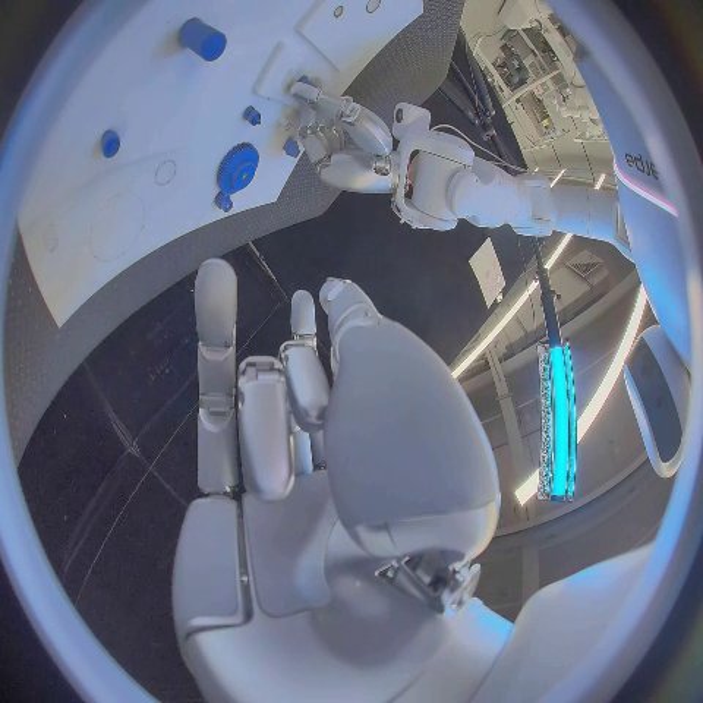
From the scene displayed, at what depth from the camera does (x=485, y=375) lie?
2.178 meters

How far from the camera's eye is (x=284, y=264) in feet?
3.322

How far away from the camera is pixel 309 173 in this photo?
37.2 centimetres

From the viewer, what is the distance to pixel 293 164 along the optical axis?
0.970ft

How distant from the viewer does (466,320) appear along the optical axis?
1.055m

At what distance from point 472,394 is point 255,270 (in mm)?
2738

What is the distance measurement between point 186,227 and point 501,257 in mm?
1407

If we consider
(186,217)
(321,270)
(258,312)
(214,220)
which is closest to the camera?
(186,217)

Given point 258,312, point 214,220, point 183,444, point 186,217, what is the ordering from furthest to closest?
1. point 258,312
2. point 183,444
3. point 214,220
4. point 186,217

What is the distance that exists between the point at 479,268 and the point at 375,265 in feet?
2.041

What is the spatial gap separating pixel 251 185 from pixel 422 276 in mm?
954

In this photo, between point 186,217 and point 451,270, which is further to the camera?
point 451,270

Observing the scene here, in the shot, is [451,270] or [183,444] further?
[451,270]

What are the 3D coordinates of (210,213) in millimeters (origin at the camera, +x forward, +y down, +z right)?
(214, -156, -191)

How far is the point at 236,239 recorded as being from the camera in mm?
340

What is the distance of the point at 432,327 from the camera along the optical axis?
42.77 inches

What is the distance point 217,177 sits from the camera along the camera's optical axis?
0.176 m

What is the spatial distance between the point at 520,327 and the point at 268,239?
3.080 meters

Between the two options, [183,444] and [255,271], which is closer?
[183,444]

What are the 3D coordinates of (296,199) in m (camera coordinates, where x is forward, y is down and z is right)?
(0.431, -0.303, -0.123)

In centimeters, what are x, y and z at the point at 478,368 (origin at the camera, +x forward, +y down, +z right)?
(242.5, 20.3, 188.3)

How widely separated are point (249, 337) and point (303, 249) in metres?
0.473

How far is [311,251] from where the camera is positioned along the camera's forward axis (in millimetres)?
990
